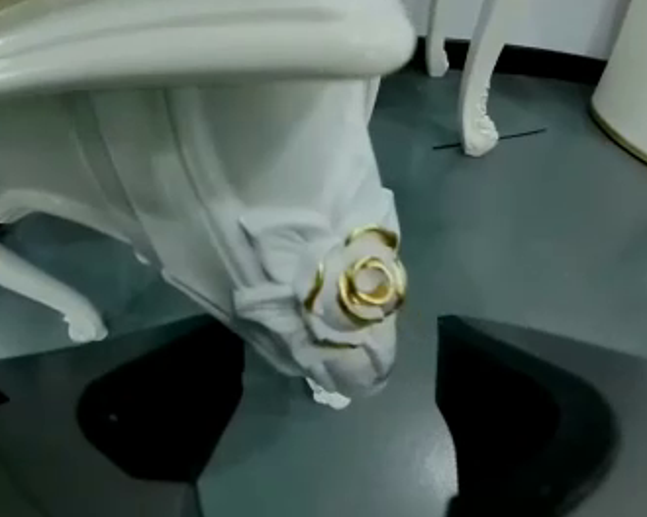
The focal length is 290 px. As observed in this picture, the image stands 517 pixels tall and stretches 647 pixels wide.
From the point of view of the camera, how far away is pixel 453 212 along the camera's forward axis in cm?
47.7

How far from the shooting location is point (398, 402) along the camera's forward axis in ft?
1.150

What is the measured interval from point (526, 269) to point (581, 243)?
13.9 cm

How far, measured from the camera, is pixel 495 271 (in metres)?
0.429

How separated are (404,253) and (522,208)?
0.803 feet

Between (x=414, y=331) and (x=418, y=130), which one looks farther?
(x=418, y=130)

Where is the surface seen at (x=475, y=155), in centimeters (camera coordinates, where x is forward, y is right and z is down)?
(51.5, 30.0, -18.9)

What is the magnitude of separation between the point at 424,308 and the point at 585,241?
0.335 m

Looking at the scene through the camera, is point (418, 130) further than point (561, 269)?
Yes

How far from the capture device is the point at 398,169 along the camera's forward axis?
522 millimetres

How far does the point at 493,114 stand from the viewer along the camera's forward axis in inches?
22.71

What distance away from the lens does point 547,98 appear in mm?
607

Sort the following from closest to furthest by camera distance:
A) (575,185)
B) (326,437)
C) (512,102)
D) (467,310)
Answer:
1. (326,437)
2. (467,310)
3. (575,185)
4. (512,102)

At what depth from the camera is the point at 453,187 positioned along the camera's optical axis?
0.500 metres

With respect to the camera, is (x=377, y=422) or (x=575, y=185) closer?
(x=377, y=422)

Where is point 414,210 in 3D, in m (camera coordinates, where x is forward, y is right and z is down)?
(0.484, 0.154, -0.077)

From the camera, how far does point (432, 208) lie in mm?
484

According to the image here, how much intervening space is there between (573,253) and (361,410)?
424 millimetres

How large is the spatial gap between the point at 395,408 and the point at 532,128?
25.38 inches

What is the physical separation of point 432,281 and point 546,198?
29.6 cm

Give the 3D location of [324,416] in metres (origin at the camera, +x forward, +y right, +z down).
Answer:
(0.345, 0.001, 0.185)

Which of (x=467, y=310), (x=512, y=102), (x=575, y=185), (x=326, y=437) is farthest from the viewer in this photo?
(x=512, y=102)

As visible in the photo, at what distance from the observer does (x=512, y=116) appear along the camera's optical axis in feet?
1.874
